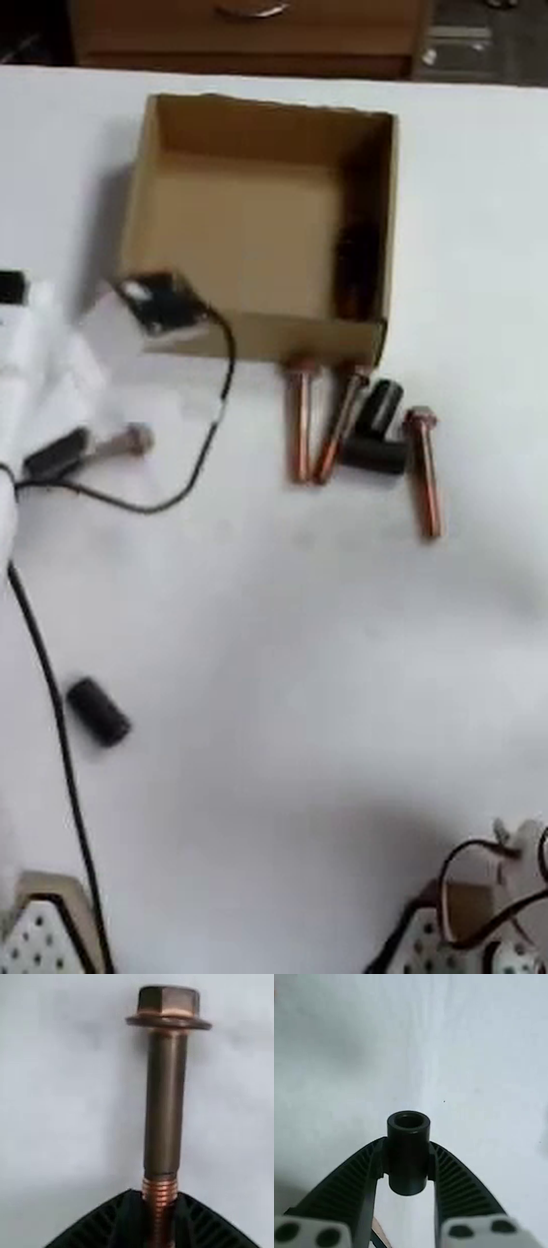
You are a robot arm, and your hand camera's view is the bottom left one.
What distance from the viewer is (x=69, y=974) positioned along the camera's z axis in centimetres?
12.0

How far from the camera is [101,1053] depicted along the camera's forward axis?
0.413 ft

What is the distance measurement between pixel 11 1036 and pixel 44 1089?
0.02 m

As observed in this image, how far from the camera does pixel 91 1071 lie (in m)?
0.13

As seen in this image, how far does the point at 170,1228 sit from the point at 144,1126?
3.2 cm

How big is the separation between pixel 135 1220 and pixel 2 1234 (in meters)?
0.05

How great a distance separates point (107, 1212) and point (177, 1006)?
0.190 feet

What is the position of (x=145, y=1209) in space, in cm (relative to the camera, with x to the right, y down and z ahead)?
(0.2, 2.9, 12.6)

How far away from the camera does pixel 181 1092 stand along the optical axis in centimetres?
12.0

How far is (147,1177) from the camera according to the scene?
0.12 metres

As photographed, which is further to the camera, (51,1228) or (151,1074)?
(51,1228)

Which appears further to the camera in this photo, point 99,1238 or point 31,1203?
point 31,1203

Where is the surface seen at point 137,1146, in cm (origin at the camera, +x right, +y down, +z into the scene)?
(0.0, 1.1, 13.4)

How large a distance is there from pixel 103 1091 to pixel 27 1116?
2.4 centimetres

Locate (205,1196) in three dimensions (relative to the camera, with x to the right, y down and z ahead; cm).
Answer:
(2.2, 2.8, 13.8)

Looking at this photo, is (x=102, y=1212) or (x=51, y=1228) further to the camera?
(x=51, y=1228)

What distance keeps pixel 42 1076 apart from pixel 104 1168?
3.3cm

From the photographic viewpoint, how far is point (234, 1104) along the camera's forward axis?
12.7 centimetres

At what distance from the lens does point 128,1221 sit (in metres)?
0.12

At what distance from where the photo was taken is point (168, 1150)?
12.0 cm

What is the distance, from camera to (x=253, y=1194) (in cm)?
13.6
